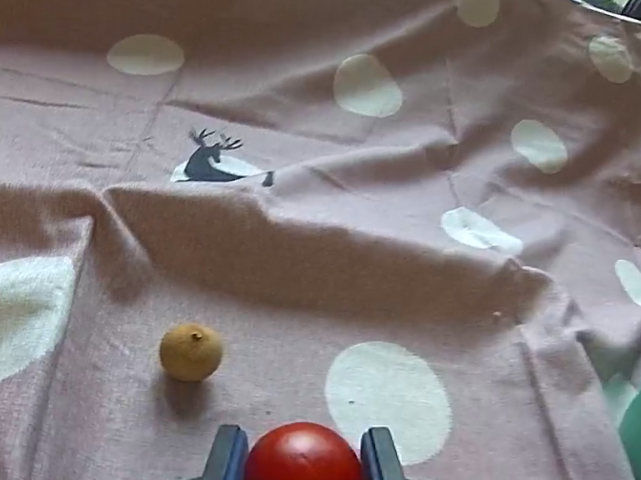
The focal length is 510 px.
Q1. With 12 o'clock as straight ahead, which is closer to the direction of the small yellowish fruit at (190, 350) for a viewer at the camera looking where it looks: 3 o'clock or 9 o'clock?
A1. 9 o'clock

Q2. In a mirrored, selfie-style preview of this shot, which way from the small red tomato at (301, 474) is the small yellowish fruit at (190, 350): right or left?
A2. right

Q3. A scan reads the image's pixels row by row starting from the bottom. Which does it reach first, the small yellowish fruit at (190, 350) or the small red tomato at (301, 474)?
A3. the small red tomato

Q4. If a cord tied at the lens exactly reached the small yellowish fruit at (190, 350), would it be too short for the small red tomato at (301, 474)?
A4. no

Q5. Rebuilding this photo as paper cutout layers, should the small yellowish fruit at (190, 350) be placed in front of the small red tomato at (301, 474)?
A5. no

